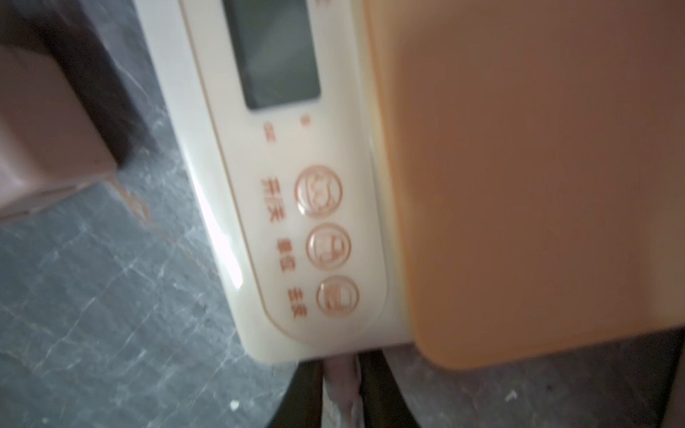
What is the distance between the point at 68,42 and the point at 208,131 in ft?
0.18

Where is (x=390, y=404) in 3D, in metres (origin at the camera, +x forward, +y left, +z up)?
(0.063, -0.014, -0.048)

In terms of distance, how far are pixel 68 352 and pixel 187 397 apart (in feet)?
0.16

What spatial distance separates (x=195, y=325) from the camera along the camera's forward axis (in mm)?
94

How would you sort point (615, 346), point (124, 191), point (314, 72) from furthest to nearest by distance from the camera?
point (615, 346)
point (124, 191)
point (314, 72)

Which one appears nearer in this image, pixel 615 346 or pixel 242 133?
pixel 242 133

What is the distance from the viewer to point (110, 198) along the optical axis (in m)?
0.08

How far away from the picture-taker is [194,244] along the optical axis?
8.6cm

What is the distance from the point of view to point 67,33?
69 mm

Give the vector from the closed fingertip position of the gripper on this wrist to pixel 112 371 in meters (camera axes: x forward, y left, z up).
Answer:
(0.003, 0.094, -0.011)

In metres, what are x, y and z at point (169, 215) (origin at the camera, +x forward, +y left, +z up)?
(0.084, 0.059, -0.002)

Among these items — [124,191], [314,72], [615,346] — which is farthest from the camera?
[615,346]

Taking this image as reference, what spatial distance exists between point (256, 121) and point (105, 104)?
0.177 ft

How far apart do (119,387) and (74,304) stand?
38 millimetres

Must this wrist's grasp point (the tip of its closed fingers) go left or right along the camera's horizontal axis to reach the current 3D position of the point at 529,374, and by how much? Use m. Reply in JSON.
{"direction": "right", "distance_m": 0.083}

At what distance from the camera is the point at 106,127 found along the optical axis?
0.08m

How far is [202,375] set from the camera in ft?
0.33

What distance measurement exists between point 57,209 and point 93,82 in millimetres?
43

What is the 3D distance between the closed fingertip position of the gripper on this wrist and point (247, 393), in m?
0.05

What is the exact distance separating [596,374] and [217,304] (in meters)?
0.16

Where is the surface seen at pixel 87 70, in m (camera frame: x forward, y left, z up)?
(0.072, 0.076, 0.039)

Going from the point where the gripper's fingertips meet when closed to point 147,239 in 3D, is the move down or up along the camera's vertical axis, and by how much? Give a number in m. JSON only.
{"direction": "up", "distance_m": 0.041}

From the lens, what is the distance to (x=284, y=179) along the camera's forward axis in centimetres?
6.4

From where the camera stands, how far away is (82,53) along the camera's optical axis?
2.79 inches

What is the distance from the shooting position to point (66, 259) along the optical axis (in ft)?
0.28

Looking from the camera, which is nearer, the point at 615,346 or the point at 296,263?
the point at 296,263
